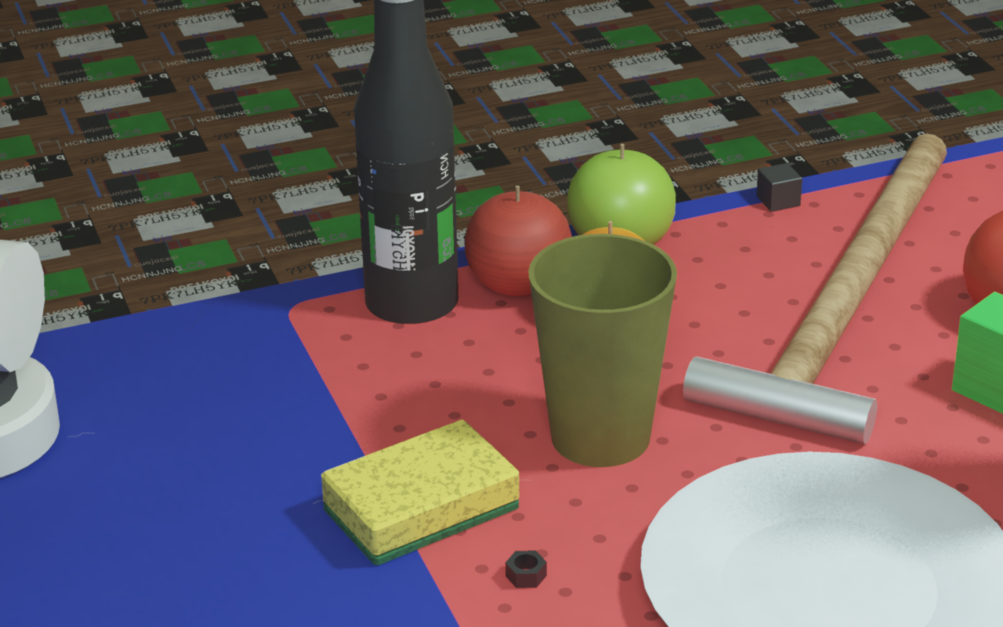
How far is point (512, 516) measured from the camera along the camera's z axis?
1240 millimetres

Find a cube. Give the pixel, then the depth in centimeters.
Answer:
(779, 187), 150.2 centimeters

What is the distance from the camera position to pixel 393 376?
1355mm

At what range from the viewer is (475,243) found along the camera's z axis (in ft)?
4.595

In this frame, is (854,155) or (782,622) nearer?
(782,622)

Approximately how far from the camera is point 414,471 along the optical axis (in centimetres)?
123.1

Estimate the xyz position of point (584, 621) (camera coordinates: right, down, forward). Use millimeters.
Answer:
(43, 161, 1165)

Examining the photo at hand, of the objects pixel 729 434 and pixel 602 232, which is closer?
pixel 729 434

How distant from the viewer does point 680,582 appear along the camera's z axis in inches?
46.11

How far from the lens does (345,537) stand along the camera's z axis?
48.30 inches

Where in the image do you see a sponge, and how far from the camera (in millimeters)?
(420, 491), 1216 millimeters

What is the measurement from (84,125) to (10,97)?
0.445ft

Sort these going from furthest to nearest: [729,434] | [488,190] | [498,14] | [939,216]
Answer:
[498,14]
[488,190]
[939,216]
[729,434]

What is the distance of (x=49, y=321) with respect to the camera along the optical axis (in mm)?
2511

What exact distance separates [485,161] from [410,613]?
1.666 m

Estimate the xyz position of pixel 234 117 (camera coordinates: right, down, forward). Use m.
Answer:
(-0.348, -0.255, 2.909)

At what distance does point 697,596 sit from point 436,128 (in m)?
0.340

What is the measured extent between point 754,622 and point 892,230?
15.09 inches

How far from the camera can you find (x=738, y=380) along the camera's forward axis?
1303 mm
